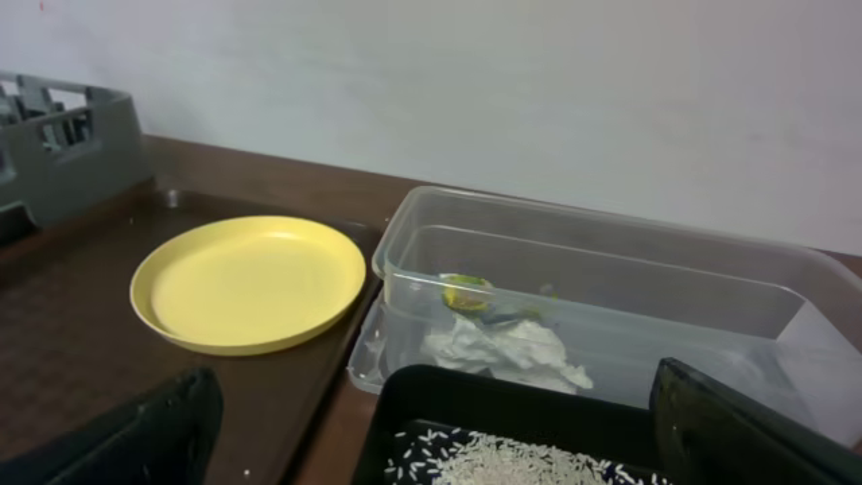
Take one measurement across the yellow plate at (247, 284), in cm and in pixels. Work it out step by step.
Real size: about 18.0 cm
Opposite edges: (131, 286), (361, 286)
Size in pixels = 361 - 131 = 230 px
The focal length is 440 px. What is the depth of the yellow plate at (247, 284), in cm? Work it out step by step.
Distance from the camera = focal length * real size / size in pixels = 440 * 18.0 / 230 = 34.4 cm
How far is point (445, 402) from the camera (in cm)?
27.3
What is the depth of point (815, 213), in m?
0.53
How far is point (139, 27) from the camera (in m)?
0.60
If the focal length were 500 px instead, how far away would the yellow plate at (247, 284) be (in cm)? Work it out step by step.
Distance from the camera = focal length * real size / size in pixels = 500 * 18.0 / 230 = 39.1 cm
